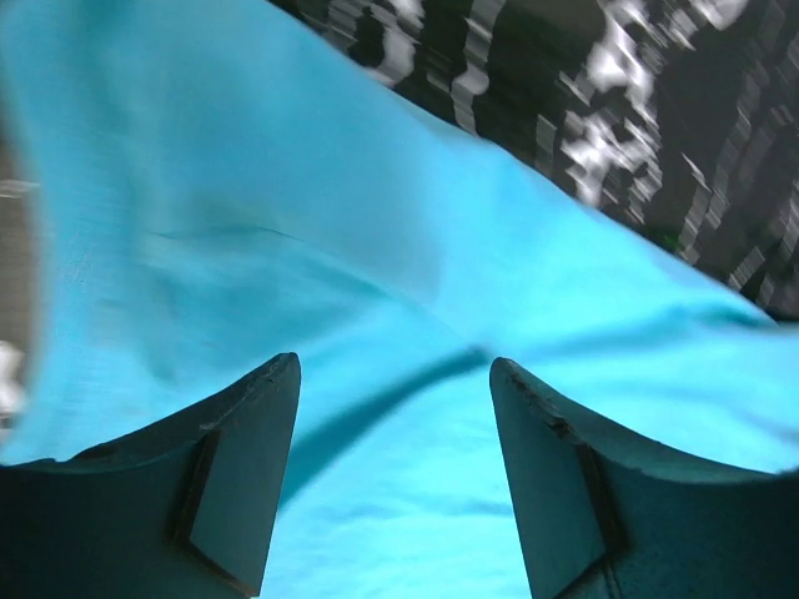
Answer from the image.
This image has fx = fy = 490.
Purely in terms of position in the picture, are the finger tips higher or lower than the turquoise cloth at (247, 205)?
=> lower
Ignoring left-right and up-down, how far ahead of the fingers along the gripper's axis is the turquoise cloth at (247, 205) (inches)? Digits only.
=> 1.9
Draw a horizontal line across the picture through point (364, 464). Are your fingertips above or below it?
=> above
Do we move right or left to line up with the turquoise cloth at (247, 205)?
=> left
